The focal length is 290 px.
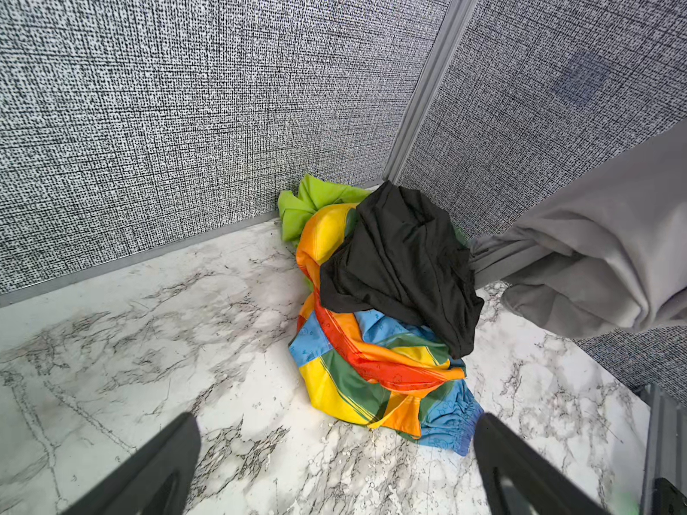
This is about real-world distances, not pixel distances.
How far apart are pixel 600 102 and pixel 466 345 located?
1.588 feet

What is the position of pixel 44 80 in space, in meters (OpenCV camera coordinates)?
(-0.313, -0.173, 0.295)

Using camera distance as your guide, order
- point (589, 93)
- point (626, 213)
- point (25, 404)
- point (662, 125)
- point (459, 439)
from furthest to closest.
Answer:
point (589, 93) > point (662, 125) > point (459, 439) > point (25, 404) > point (626, 213)

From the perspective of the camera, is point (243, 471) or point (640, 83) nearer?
point (243, 471)

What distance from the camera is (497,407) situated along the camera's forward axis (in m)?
0.451

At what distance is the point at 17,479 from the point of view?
0.254m

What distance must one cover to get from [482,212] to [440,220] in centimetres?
37.9

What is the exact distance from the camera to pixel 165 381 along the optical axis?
0.340 m

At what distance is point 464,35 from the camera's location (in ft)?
2.082

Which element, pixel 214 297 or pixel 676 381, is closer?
pixel 214 297

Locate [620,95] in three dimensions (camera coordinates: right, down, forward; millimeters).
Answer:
(465, -256, 503)

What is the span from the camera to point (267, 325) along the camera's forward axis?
42.6cm

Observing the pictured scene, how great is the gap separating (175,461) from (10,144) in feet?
1.391

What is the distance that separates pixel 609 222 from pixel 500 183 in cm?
47.9

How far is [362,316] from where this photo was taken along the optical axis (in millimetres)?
380

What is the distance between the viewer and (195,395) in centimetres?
34.0

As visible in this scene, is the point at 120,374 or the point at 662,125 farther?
the point at 662,125

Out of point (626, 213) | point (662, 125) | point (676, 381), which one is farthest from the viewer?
point (676, 381)

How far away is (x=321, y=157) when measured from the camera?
0.643 metres

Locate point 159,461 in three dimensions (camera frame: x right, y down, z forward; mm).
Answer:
(-47, 49, 71)

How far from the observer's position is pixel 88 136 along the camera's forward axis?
0.347 m

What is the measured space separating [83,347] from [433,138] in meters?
0.785

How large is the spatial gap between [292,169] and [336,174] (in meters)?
0.138
